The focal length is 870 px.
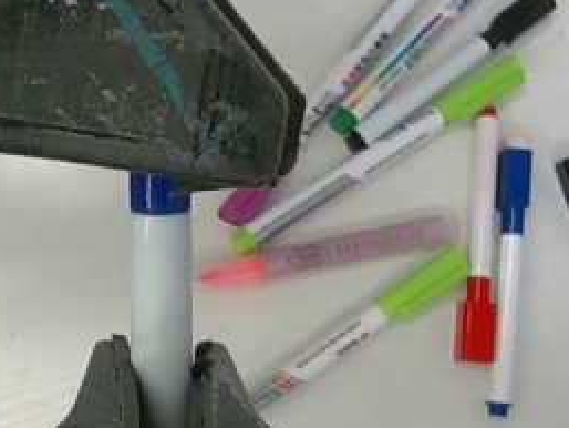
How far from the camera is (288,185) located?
1.176ft

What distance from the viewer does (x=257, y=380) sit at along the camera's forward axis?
0.34m

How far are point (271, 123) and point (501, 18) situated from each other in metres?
0.29

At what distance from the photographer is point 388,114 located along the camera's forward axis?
362mm

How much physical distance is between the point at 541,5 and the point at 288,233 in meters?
0.14

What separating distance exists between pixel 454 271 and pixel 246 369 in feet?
0.30

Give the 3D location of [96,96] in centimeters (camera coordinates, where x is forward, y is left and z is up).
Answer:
(10.7, 2.4, 1.5)

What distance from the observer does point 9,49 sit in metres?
0.11

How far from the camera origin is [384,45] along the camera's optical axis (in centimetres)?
37.3

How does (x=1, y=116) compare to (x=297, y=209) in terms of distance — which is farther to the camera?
(x=297, y=209)

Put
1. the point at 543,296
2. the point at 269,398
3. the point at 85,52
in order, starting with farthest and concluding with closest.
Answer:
the point at 543,296
the point at 269,398
the point at 85,52

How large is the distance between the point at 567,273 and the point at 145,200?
27.8cm

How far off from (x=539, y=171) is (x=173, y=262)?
0.908ft

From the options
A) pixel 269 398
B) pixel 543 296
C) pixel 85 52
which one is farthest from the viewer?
pixel 543 296

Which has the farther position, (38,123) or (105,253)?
(105,253)

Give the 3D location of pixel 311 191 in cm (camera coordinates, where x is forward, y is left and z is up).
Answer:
(35.2, -1.0, 0.9)

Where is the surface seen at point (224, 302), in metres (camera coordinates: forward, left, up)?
(0.348, 0.025, -0.036)

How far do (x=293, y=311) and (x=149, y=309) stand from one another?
0.753ft

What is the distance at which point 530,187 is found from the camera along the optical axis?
36.2 centimetres

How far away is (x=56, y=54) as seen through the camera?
106 mm

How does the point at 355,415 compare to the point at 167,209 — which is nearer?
the point at 167,209

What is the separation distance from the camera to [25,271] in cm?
34.4

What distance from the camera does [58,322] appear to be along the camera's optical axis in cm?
34.1
